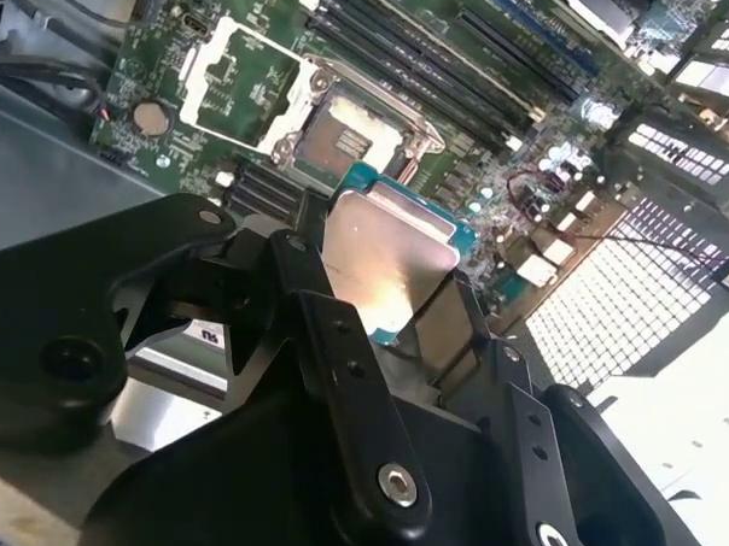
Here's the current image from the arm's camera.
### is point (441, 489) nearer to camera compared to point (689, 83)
yes

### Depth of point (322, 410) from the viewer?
The depth is 7.1 centimeters.

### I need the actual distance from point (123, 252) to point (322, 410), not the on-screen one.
Around 4.5 centimeters, point to point.

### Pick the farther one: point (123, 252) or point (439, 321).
My answer is point (439, 321).

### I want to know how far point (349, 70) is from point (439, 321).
Best guess: 19.6 centimeters.

